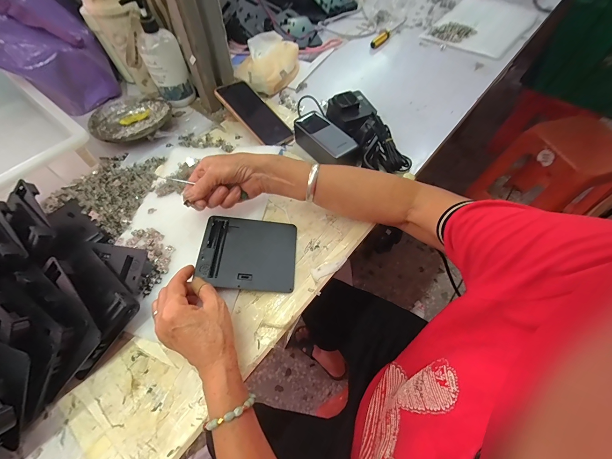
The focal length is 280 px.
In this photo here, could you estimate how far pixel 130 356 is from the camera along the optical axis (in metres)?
0.342

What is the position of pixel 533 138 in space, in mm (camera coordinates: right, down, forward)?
(837, -335, 1014)

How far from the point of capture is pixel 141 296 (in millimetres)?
371

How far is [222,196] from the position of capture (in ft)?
1.281

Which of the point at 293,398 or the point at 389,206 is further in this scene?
the point at 293,398

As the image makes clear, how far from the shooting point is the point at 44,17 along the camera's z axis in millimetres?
536

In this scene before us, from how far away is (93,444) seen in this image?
295 millimetres

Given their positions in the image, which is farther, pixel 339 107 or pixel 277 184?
pixel 339 107

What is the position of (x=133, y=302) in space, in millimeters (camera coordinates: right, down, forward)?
(-208, 89, 334)

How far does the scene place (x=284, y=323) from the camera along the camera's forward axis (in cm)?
35.7

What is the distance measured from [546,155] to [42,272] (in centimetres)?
132.5

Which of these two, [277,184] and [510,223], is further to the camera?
[277,184]

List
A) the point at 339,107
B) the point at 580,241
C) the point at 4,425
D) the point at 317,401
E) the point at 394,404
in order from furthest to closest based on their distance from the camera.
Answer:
the point at 317,401, the point at 339,107, the point at 394,404, the point at 4,425, the point at 580,241

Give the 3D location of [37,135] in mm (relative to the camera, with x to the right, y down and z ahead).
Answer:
(-615, -215, 632)

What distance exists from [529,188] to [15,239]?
1.819m

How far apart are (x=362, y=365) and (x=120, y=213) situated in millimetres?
549

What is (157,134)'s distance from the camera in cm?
51.8

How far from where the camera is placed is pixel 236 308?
14.64 inches

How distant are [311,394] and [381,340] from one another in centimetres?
52.4

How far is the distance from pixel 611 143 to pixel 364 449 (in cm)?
130.8

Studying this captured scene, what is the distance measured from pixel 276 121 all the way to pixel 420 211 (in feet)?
1.115

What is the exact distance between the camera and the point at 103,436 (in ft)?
0.981

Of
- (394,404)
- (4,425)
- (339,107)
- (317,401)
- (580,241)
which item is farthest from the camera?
(317,401)
